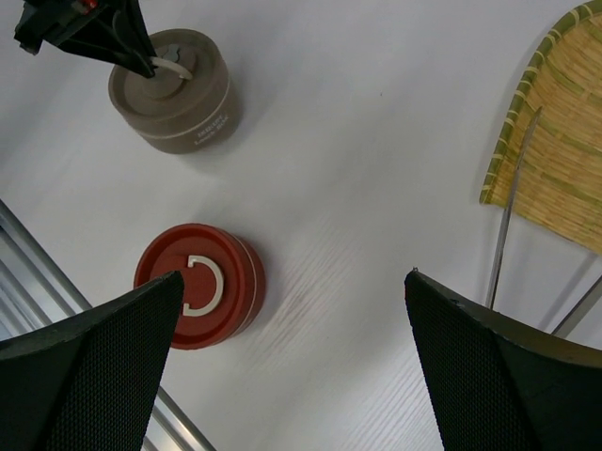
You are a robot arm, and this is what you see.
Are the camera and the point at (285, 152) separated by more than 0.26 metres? yes
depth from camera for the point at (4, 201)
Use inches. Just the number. 19
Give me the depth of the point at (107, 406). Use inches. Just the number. 4
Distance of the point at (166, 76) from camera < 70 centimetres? yes
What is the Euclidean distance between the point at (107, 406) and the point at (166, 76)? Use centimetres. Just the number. 32
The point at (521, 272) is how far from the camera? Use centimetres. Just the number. 32
